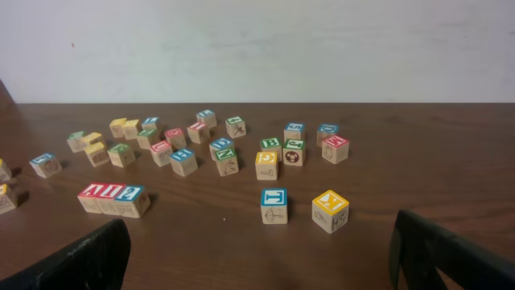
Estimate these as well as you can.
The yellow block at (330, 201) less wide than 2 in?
Yes
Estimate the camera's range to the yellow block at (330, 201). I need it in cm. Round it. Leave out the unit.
30
